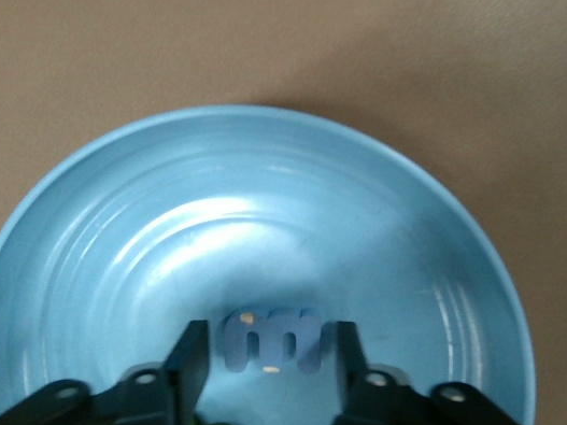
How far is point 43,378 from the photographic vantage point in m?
0.172

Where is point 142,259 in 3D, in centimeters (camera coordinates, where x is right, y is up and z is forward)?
(-5.5, -1.9, 16.7)

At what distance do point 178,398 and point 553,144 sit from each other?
153mm

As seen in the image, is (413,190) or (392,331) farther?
(392,331)

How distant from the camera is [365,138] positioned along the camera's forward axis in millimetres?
125

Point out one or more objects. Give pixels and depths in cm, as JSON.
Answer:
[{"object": "blue letter", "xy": [273, 339], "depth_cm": 15.9}]

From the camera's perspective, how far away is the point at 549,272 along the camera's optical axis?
0.154m

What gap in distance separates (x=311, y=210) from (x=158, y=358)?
0.289 ft

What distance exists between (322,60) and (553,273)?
118 millimetres

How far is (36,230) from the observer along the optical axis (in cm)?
15.3

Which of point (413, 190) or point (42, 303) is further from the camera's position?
point (42, 303)

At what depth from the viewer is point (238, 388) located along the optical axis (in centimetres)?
17.1

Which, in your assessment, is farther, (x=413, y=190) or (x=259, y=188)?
(x=259, y=188)

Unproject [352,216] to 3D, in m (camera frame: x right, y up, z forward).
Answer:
(0.025, -0.002, 0.153)

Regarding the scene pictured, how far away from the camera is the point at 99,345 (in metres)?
0.174

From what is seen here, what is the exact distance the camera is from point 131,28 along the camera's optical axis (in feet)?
0.517

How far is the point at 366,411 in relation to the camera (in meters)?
0.099

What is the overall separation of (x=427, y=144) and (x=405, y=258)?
1.69 inches
